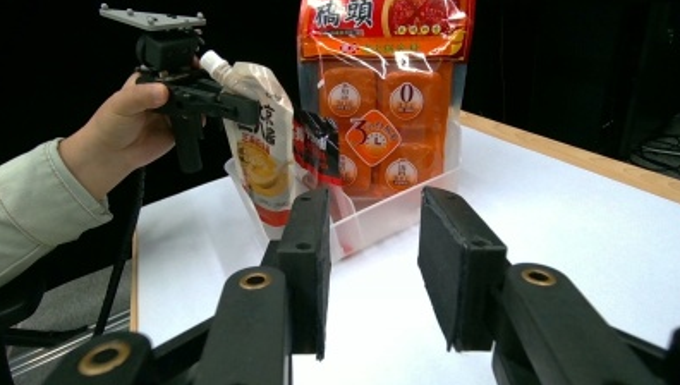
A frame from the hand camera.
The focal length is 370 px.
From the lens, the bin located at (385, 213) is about 37.1 cm away.
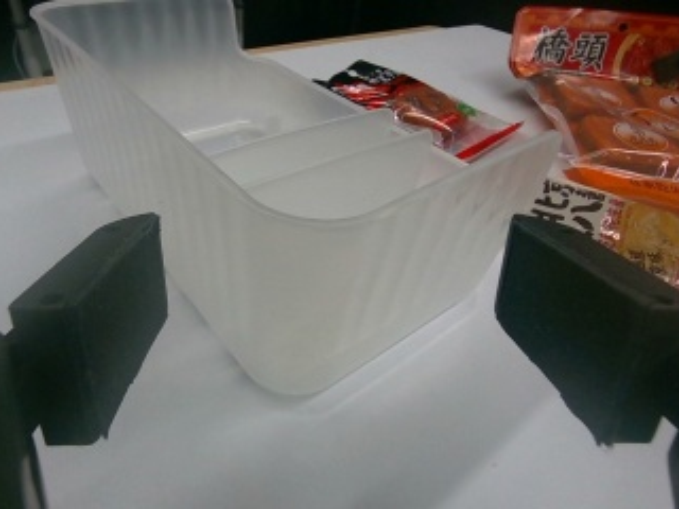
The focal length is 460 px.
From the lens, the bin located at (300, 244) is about 11.3 cm away.
